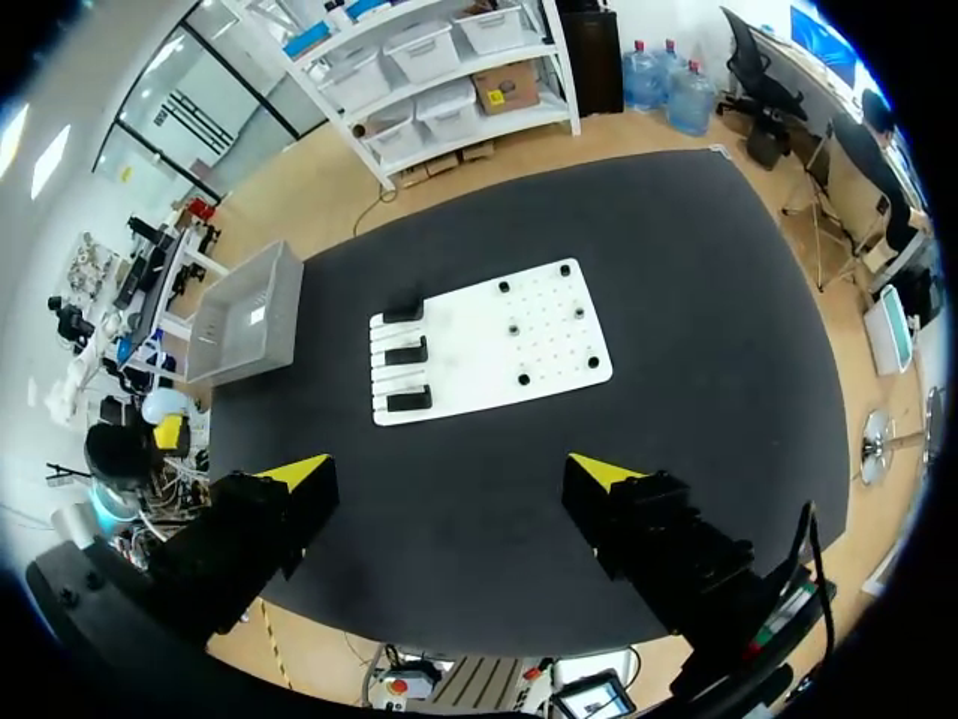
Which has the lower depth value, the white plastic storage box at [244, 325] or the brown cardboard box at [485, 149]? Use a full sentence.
Of the white plastic storage box at [244, 325] and the brown cardboard box at [485, 149], the camera is closer to the white plastic storage box.
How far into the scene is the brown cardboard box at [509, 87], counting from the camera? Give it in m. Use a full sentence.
The camera's distance to the brown cardboard box at [509, 87] comes out to 1.215 m.
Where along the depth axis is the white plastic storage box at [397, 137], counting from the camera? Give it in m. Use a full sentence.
From where the picture was taken, the white plastic storage box at [397, 137] is about 1.370 m away.
